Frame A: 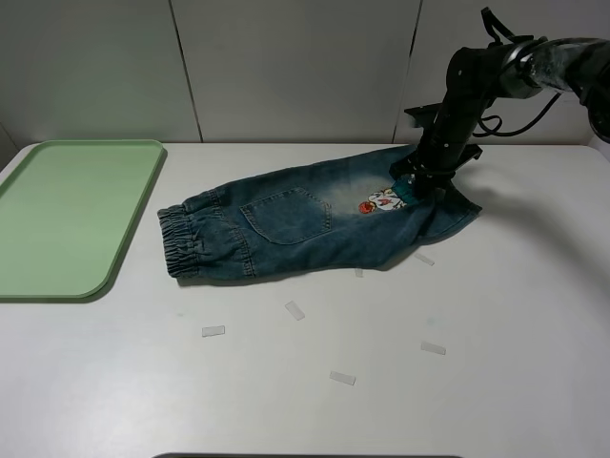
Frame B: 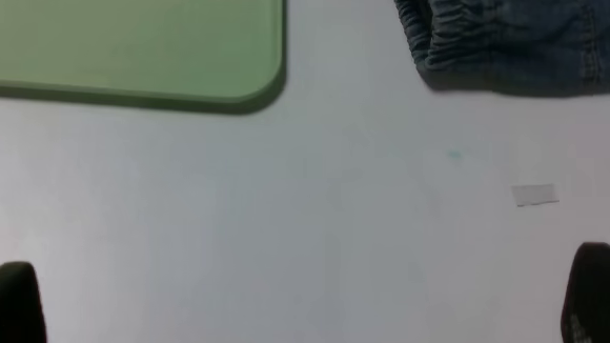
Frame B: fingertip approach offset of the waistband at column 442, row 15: 28.1 cm
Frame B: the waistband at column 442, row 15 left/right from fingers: 9.6 cm to the right
